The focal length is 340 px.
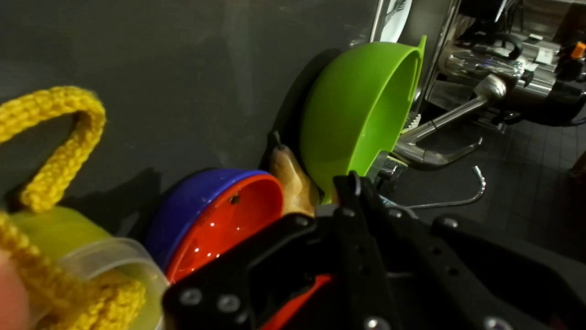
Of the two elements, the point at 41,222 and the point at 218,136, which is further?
the point at 218,136

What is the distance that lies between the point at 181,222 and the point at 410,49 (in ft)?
0.877

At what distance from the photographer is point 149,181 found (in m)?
0.236

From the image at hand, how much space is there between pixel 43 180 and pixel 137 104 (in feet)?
0.210

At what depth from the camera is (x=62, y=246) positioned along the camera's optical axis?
143 millimetres

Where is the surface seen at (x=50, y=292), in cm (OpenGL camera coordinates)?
(-8.6, -4.5, -11.9)

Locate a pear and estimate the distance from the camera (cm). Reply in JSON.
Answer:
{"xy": [293, 184], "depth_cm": 33.6}

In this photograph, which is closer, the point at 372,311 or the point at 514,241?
the point at 372,311

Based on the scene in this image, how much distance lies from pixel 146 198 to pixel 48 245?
9.8 centimetres

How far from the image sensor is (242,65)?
0.265m

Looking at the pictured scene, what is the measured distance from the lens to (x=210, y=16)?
0.713 ft

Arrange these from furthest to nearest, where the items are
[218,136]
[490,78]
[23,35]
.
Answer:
[490,78]
[218,136]
[23,35]

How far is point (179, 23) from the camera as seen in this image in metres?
0.200

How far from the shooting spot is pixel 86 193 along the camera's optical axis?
197 mm

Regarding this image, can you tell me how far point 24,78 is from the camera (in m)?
0.147

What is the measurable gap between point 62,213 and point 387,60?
273mm

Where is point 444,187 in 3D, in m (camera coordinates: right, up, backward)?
(0.470, -0.070, -1.049)

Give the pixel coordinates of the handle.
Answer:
[297,302]

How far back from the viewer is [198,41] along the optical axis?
21.8 centimetres

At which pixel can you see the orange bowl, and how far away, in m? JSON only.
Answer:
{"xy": [242, 208], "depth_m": 0.321}
